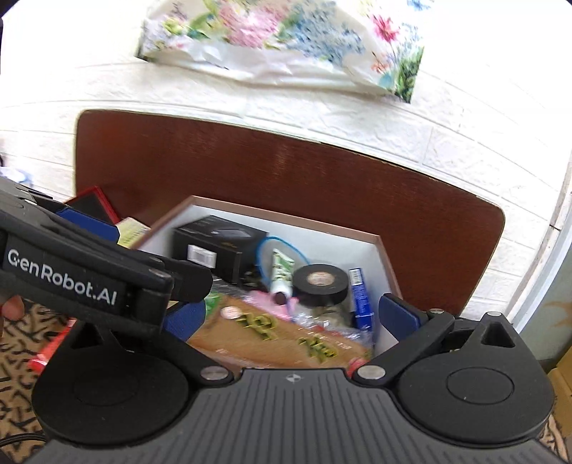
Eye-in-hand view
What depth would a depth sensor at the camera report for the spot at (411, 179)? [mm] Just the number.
376
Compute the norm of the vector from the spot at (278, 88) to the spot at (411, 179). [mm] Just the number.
250
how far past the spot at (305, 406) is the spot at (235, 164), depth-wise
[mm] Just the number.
349
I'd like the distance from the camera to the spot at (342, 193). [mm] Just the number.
396
